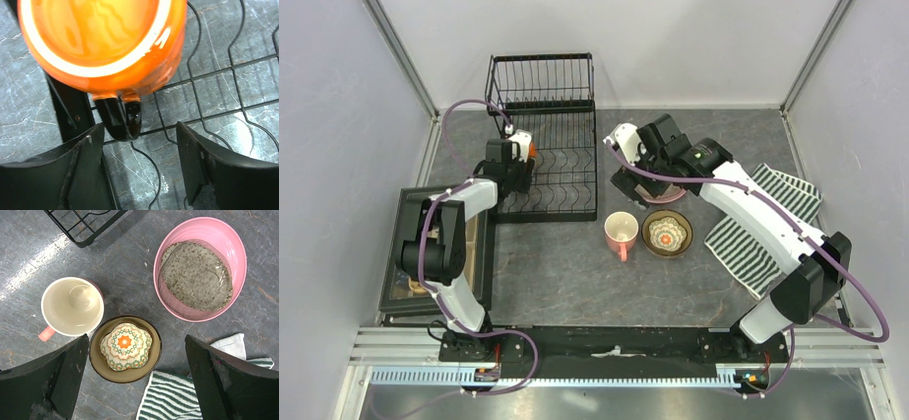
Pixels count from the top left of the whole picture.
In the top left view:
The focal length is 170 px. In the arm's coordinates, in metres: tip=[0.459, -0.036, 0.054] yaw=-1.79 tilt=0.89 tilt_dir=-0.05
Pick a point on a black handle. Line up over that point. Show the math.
Black handle: pixel (120, 118)
Spot straight below the gripper: (139, 126)
Gap right in the picture ≈ 0.001 m
Gap up in the picture ≈ 0.011 m
Picture right, in the arm's axes = (cos(yaw), sin(yaw)) = (cos(-1.79), sin(-1.79)) = (-0.217, -0.976)
Picture up, in the arm's axes = (-sin(yaw), cos(yaw)) = (0.976, -0.217)
Move = gap right × picture right + gap up × picture up = 0.001 × (-0.217, -0.976) + 0.011 × (0.976, -0.217) = (0.011, -0.003) m
Goal = tip + move = (0.459, -0.036) + (0.011, -0.003) = (0.470, -0.039) m
Length of the move = √(0.011² + (-0.003)²) = 0.011 m
Lined up before moving (within 0.02 m)? 0.011 < 0.02, so yes
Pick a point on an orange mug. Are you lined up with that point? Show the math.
Orange mug: pixel (100, 39)
Spot straight below the gripper: (139, 126)
Gap right in the picture ≈ -0.002 m
Gap up in the picture ≈ 0.049 m
Picture right, in the arm's axes = (cos(yaw), sin(yaw)) = (cos(-1.79), sin(-1.79)) = (-0.217, -0.976)
Picture up, in the arm's axes = (-sin(yaw), cos(yaw)) = (0.976, -0.217)
Move = gap right × picture right + gap up × picture up = -0.002 × (-0.217, -0.976) + 0.049 × (0.976, -0.217) = (0.048, -0.009) m
Goal = tip + move = (0.459, -0.036) + (0.048, -0.009) = (0.507, -0.045) m
Length of the move = √(0.048² + (-0.009)²) = 0.049 m
Lined up (within 0.02 m)? 0.049 ≥ 0.02, so no
